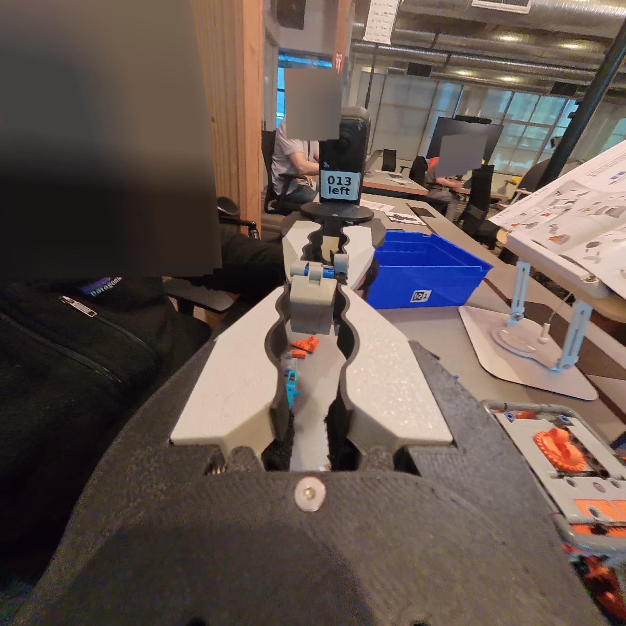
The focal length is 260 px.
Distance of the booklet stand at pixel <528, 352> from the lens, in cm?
46.4 cm
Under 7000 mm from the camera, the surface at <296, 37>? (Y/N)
Y
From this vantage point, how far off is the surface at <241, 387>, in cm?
7.5 cm
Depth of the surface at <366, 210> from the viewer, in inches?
10.5 in
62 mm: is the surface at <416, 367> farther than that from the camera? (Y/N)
Y
